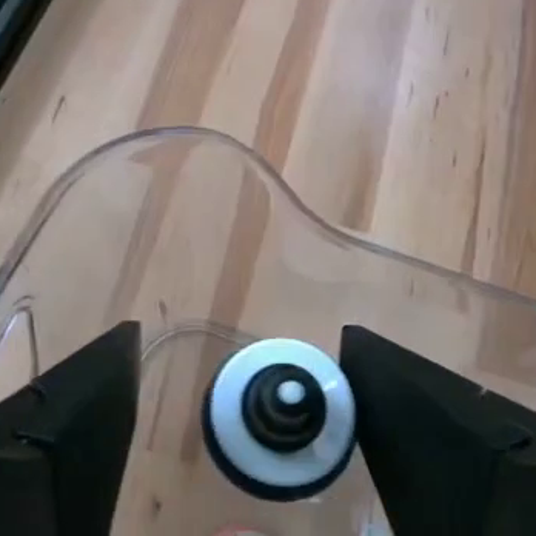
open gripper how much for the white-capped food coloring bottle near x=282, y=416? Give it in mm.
Roughly 29 millimeters.
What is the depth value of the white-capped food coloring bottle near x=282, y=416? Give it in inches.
Roughly 3.6 inches.
